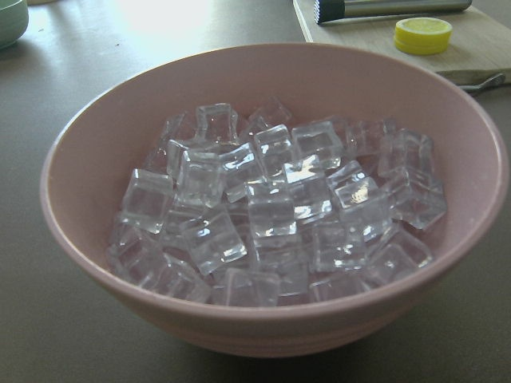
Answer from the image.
**Measure the width of the ice located at (148, 197) from the image.**
About 2.3 cm.

**What's the depth of the ice located at (148, 197) in this frame?**
About 19.0 cm.

